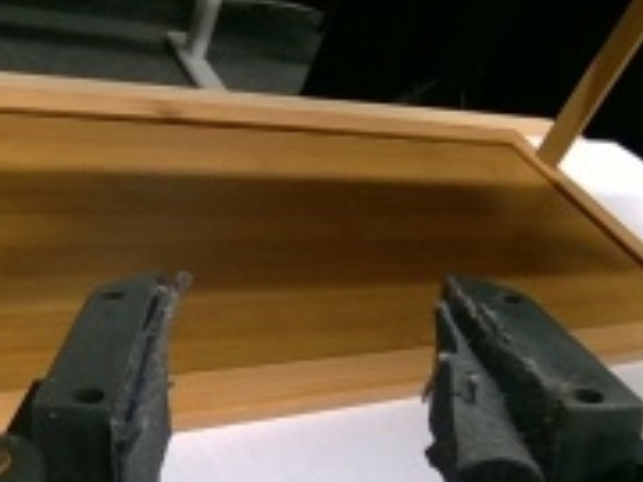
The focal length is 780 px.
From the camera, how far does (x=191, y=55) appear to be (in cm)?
206.8

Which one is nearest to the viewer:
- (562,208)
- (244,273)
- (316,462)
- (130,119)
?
(316,462)

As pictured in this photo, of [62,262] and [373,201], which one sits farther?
[373,201]

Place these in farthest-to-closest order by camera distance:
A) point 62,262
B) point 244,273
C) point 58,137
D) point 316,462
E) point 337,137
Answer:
point 337,137 → point 58,137 → point 244,273 → point 62,262 → point 316,462

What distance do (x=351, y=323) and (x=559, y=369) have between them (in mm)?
274

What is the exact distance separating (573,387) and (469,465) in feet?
0.044

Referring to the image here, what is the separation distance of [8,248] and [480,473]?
27.0 cm

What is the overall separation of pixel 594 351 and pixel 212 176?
21.8 cm

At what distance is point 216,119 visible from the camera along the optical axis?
18.08 inches

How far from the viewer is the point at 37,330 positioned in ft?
0.916

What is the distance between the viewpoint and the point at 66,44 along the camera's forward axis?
194.1 centimetres

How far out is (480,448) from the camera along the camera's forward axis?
0.272 ft

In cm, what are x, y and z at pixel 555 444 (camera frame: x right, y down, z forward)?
(2.3, 2.0, 7.7)

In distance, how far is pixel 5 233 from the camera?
0.315 metres

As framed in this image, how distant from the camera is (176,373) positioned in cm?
28.9

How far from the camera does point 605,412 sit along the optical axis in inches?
2.99

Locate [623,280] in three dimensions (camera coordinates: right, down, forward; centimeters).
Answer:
(18.4, 2.5, 49.7)

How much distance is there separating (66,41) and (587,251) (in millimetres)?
1734

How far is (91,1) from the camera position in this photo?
2.210 m

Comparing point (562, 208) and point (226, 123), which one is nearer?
point (226, 123)

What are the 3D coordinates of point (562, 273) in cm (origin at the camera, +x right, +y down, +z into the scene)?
(14.1, 2.0, 47.6)

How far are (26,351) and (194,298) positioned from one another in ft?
0.263

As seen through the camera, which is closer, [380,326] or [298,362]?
[298,362]
